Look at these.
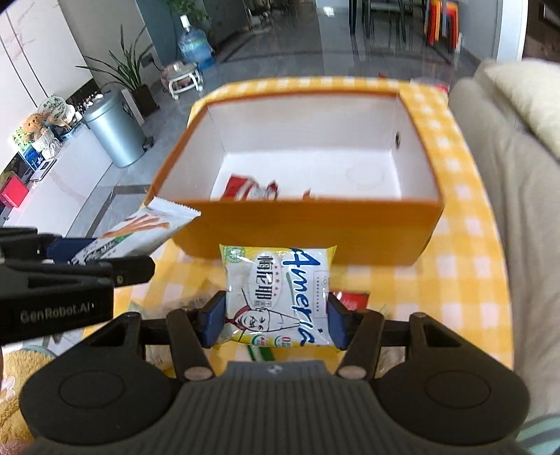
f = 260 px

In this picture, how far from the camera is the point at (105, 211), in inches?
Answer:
about 42.1 inches
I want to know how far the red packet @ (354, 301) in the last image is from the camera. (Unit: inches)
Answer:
about 10.0 inches
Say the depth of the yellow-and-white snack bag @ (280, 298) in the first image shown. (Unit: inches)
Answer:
about 5.1 inches
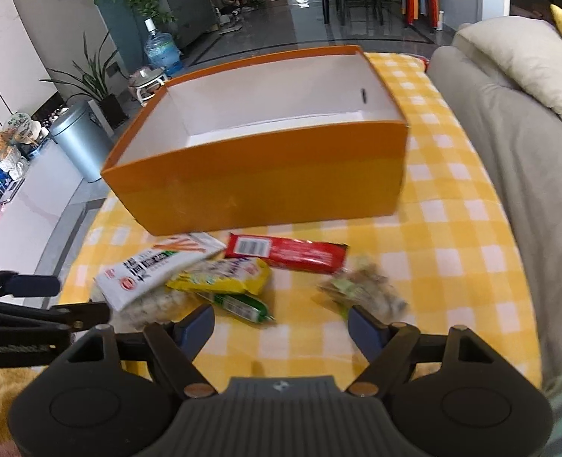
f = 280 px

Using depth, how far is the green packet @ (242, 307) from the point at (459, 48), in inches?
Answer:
about 36.6 inches
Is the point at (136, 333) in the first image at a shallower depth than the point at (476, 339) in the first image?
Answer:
yes
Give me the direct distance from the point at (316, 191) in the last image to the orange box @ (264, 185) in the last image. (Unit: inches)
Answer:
about 1.8 inches
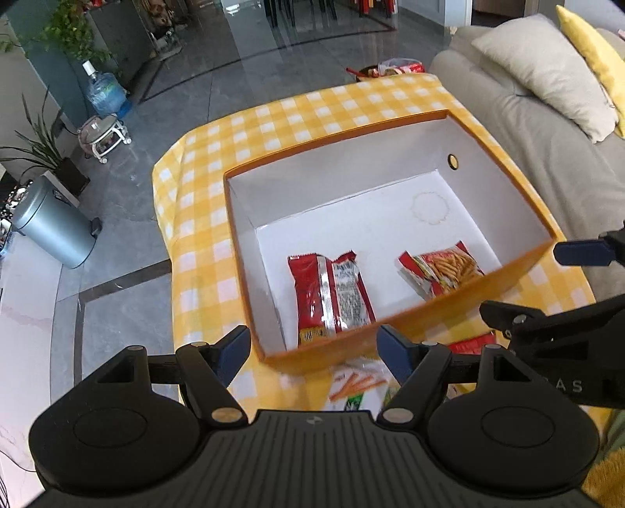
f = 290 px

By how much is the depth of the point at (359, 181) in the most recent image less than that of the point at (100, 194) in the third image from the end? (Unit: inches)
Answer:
30.8 inches
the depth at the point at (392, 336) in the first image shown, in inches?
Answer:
about 3.2 inches
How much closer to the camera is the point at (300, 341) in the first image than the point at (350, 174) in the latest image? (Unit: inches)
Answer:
9.3 inches
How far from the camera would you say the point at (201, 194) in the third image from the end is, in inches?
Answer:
about 14.4 inches
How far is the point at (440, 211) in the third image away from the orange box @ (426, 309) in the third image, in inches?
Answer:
about 8.3 inches
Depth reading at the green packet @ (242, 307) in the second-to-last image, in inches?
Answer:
about 8.9 inches
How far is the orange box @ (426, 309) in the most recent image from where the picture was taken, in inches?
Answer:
about 8.0 inches
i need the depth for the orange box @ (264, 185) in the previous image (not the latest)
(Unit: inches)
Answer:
about 9.8 inches
